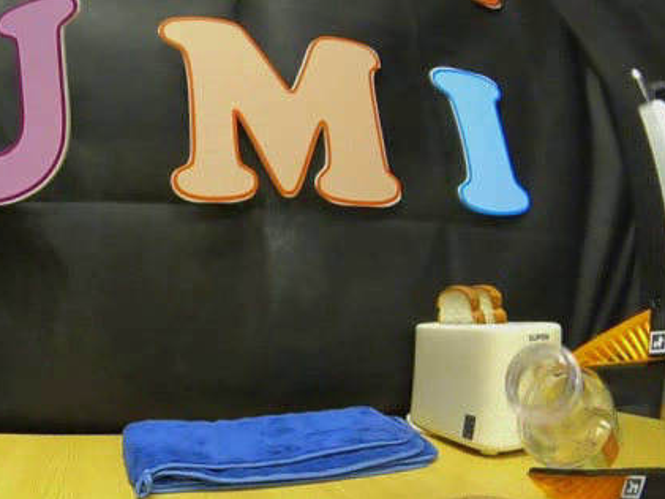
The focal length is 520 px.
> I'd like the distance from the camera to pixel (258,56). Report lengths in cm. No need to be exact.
69 cm.
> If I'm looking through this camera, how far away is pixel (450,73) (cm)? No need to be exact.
84 cm.
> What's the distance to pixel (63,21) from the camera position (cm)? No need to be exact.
49 cm.
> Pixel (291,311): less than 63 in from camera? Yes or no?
Yes.
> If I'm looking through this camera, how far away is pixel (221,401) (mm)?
626 mm.
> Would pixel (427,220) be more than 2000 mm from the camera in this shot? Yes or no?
No.
